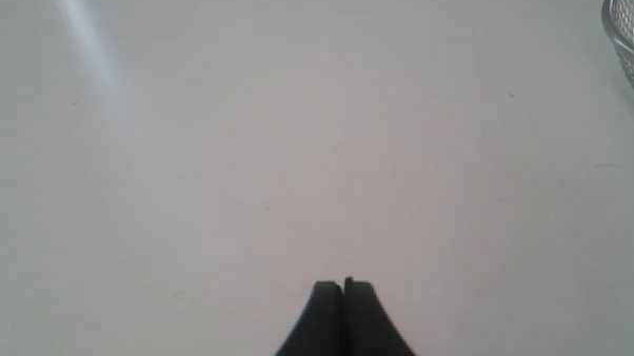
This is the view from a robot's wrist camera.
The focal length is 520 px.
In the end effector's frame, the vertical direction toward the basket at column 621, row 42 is up.
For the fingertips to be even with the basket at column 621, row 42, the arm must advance 0.231 m.
